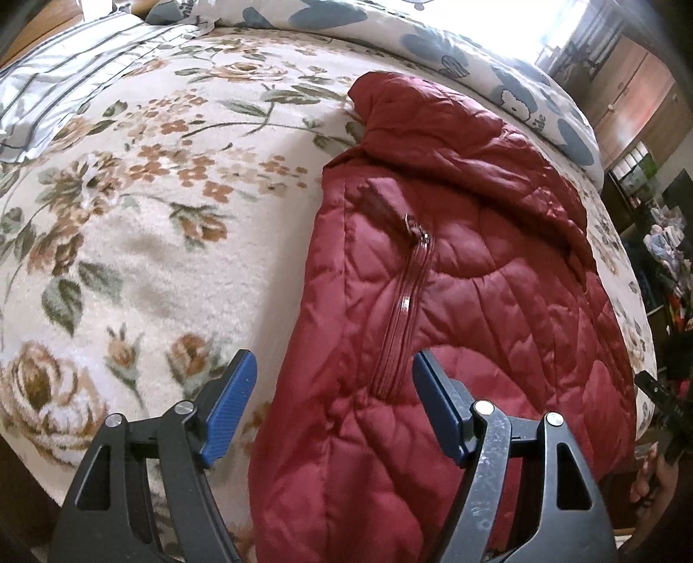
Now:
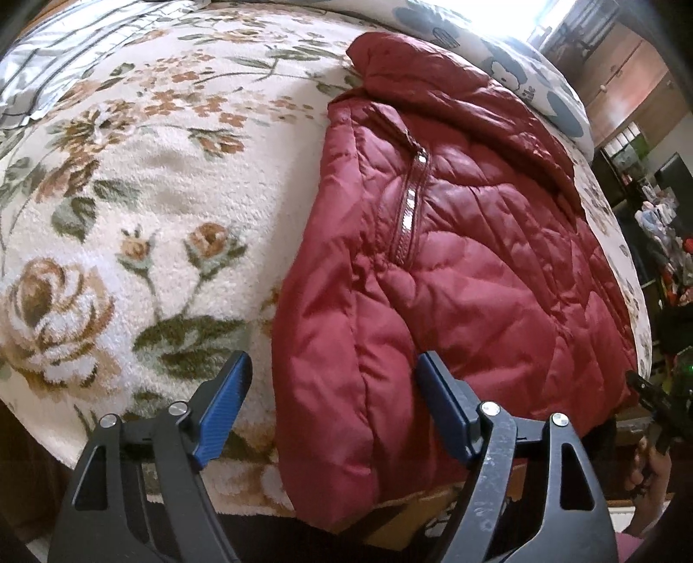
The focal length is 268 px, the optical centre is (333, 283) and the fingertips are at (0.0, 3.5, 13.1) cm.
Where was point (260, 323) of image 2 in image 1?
[242, 445]
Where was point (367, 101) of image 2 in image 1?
[364, 169]
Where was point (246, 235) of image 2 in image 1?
[226, 352]
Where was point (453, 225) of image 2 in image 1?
[448, 335]
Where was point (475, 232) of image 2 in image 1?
[472, 340]
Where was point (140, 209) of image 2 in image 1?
[124, 304]
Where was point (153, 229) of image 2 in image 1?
[137, 332]
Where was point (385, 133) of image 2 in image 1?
[382, 218]
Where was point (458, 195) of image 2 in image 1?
[459, 294]
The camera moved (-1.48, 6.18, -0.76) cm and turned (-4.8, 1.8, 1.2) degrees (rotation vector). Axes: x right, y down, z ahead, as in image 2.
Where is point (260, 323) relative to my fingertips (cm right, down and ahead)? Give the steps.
Match in image 1: (242, 445)
Lens distortion: too large to triangulate
Depth ~ 14.1 cm
Right of the camera ~ -4.0 cm
Down from the camera ~ 2.2 cm
Offset = (right, down, depth) - fingertips = (-4.0, 2.2, 14.1) - (0.0, 3.5, 13.1) = (-4.0, -1.3, 1.0) cm
Between the fingers? maybe
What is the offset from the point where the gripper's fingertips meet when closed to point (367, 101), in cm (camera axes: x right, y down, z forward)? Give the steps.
Match in image 1: (364, 169)
Lens distortion: too large to triangulate
Depth ~ 23.0 cm
Right of the camera ~ 3.5 cm
Down from the camera ~ -18.9 cm
Offset = (right, down, depth) - fingertips = (3.5, -18.9, 23.0) - (0.0, 3.5, 13.1) = (3.5, -22.4, 9.9) cm
Between the fingers? no
